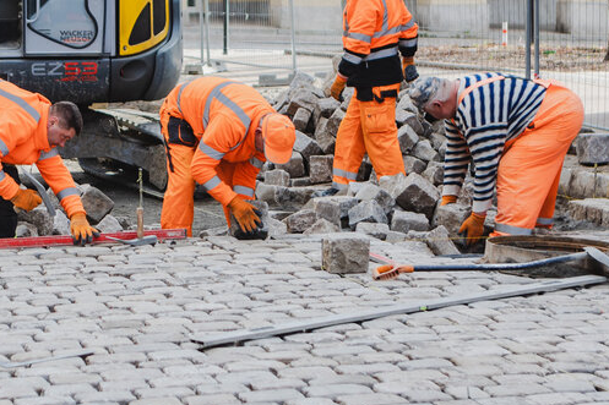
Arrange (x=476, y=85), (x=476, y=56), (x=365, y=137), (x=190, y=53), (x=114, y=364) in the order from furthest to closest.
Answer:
(x=190, y=53) > (x=476, y=56) > (x=365, y=137) > (x=476, y=85) > (x=114, y=364)

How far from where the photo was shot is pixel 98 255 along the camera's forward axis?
329 inches

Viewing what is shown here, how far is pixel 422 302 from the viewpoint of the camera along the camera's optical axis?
7.20m

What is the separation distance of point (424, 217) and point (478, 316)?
2.84 m

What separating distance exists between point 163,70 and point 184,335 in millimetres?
5549

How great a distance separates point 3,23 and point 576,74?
5669mm

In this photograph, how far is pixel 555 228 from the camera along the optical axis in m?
10.5

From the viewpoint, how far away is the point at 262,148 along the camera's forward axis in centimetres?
866

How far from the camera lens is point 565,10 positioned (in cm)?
1348

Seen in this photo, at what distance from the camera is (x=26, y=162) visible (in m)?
8.36

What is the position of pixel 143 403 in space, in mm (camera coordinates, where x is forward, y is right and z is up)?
(5412, -638, -799)

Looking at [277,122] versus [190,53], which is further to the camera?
[190,53]

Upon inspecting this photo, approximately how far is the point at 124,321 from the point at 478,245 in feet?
11.0

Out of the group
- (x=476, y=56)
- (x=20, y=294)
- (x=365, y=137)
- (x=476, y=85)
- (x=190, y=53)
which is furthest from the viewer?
(x=190, y=53)

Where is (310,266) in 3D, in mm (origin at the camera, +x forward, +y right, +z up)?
(8195, 35, -381)

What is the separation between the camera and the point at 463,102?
8791 millimetres

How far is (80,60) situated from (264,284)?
13.9ft

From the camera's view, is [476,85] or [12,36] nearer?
[476,85]

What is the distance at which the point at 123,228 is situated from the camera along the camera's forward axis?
9661 millimetres

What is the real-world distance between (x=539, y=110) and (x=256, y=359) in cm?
353

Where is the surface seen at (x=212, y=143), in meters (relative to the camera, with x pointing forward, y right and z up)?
(8.65, -0.58, 0.37)

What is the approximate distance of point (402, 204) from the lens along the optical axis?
10.2m

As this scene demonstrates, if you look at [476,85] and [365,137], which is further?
[365,137]
